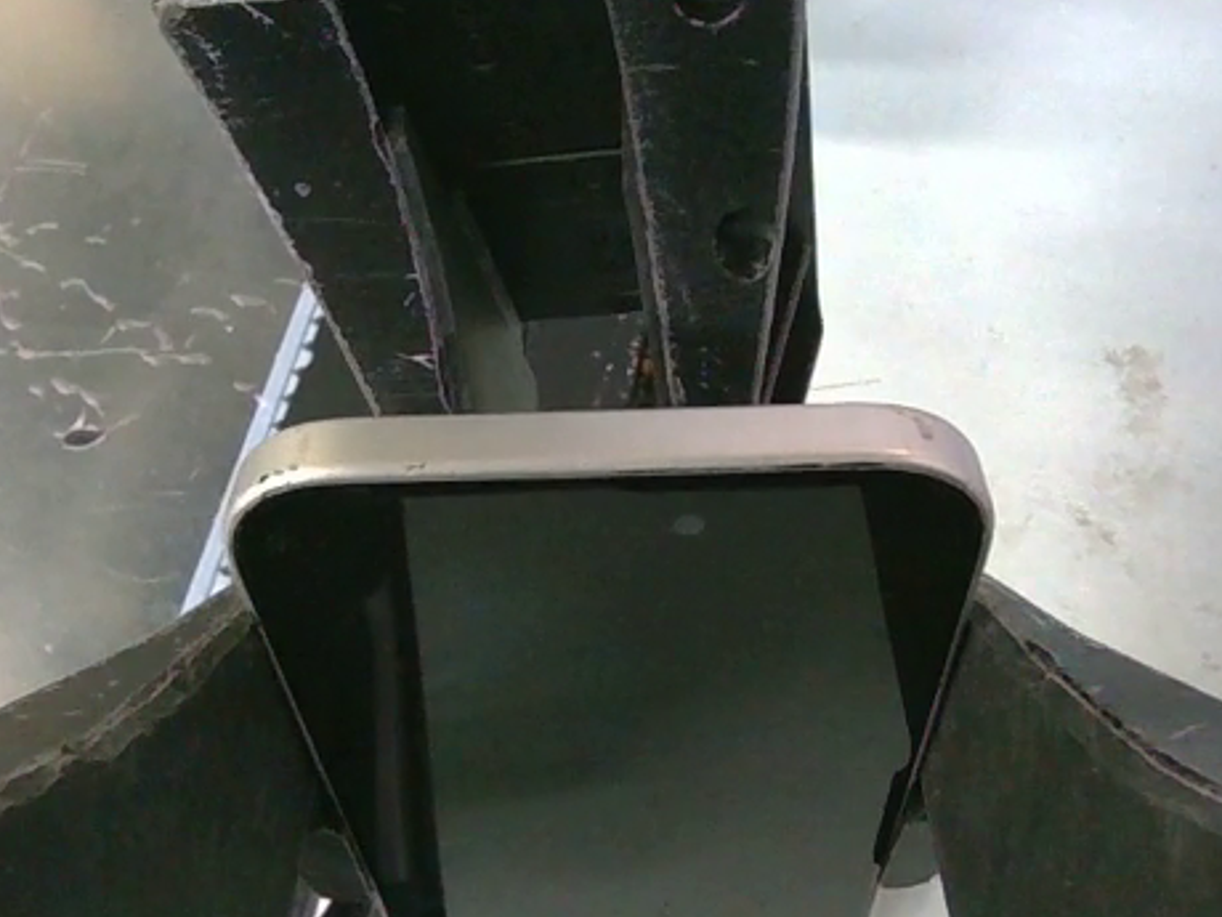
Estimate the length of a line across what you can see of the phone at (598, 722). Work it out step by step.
Actual size: about 6.8 cm
Opposite edges: (305, 733), (934, 711)
Size in pixels = sqrt((934 - 305)^2 + (733 - 711)^2) = 629 px
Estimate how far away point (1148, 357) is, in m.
0.41
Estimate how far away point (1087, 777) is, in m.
0.09
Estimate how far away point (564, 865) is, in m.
0.14
